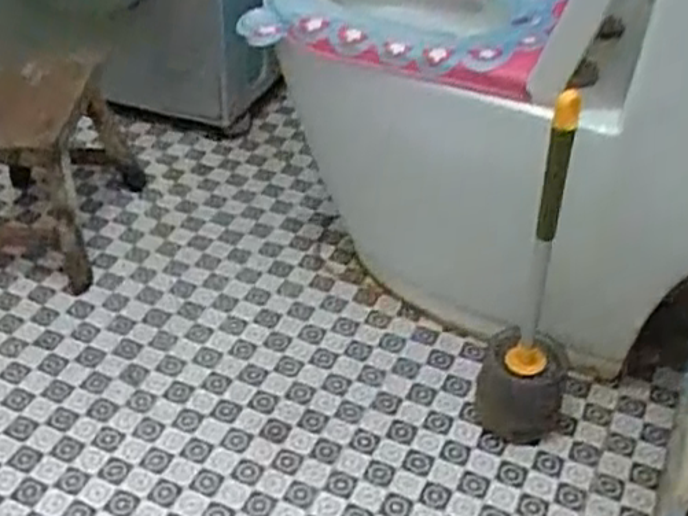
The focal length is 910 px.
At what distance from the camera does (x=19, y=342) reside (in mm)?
1321

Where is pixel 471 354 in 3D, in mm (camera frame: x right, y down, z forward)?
(187, 142, 1339)

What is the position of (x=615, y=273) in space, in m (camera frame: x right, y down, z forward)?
(0.351, 0.020, 1.191)

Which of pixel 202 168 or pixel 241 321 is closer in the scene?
pixel 241 321

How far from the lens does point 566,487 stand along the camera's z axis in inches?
46.78

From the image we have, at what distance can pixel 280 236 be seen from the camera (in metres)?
1.606

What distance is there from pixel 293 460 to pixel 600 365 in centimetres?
46.0

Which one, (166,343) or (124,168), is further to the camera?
(124,168)

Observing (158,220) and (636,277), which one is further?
(158,220)

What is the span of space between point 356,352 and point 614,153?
0.495m

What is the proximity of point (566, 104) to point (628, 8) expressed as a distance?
0.160 m

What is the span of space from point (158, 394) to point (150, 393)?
1.2 centimetres

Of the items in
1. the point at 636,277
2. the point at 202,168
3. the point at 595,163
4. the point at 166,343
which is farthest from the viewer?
the point at 202,168

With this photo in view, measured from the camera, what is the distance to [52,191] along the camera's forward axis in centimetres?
150.0

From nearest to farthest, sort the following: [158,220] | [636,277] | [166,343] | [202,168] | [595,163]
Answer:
[595,163] → [636,277] → [166,343] → [158,220] → [202,168]

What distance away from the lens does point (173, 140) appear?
5.821 feet

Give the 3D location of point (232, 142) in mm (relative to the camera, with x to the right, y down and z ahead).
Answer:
(-230, -240, 1865)

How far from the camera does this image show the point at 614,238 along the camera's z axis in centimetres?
114.7

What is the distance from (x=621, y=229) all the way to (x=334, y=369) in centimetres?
44.9

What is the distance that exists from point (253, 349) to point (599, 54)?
63.3 cm

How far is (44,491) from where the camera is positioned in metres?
1.119

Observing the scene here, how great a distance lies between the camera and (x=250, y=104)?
80.50 inches

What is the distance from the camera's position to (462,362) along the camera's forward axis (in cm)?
133.6
